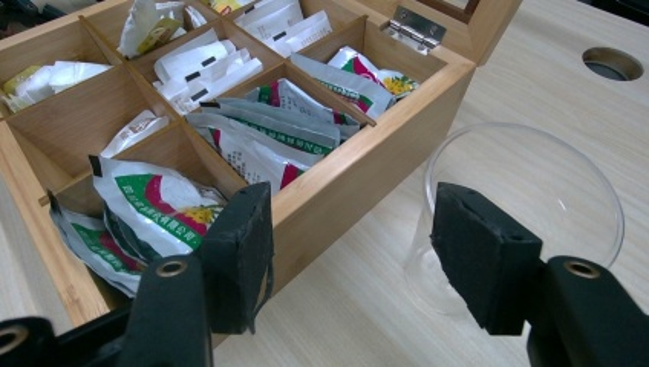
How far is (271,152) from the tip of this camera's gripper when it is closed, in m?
0.069

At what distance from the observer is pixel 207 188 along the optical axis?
0.614 feet

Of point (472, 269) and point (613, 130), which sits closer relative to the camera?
point (472, 269)

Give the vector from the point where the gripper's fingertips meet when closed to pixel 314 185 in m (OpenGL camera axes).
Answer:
(-0.013, 0.005, -0.037)

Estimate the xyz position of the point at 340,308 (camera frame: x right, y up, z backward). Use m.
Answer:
(0.010, -0.072, -0.192)

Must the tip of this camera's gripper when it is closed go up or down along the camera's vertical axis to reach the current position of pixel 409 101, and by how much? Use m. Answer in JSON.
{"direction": "up", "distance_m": 0.050}

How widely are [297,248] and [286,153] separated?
0.050m

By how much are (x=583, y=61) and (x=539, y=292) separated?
36.2 centimetres

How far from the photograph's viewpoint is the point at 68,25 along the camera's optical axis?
22.5 centimetres

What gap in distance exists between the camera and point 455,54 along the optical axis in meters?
0.199

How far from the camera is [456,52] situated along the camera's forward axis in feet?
0.662

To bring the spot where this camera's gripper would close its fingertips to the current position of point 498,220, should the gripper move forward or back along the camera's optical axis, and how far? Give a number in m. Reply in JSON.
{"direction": "back", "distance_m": 0.037}

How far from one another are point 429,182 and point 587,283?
0.069 meters

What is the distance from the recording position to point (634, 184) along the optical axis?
9.24 inches

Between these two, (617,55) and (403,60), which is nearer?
(403,60)

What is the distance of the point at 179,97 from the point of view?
206 millimetres

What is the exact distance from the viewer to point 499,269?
0.070 metres

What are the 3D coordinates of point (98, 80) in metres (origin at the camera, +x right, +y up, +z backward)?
(-0.134, 0.061, -0.196)

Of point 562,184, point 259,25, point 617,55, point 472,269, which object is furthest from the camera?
point 617,55

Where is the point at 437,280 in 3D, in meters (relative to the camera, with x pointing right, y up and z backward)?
(0.056, -0.049, -0.165)

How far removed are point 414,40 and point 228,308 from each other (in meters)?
0.199

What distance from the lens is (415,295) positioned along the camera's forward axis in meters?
0.195

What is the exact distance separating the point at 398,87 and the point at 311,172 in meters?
0.091

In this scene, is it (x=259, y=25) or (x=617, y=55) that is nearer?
(x=259, y=25)

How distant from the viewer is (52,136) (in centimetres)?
19.7

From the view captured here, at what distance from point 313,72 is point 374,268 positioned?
0.123m

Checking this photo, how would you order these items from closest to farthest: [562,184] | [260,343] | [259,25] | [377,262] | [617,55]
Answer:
[562,184], [260,343], [377,262], [259,25], [617,55]
